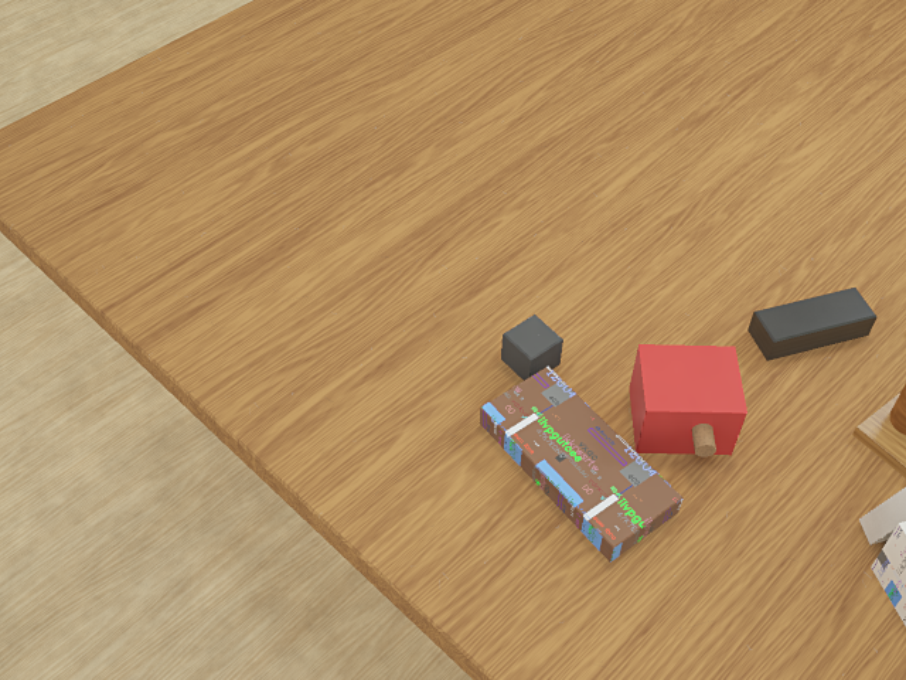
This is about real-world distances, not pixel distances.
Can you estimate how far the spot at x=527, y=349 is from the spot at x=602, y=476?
120 millimetres
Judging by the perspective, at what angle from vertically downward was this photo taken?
40 deg
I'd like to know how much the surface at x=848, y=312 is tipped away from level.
0 deg
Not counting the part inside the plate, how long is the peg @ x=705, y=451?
19 millimetres
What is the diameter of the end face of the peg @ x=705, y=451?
15 millimetres
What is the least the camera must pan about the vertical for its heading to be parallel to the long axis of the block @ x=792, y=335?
72 deg
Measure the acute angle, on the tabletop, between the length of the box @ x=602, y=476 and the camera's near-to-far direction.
38 deg
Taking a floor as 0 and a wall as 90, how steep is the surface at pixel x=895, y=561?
90 deg
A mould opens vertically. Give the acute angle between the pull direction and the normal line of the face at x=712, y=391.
0 deg
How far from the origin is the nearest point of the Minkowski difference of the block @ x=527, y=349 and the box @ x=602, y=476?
5 millimetres
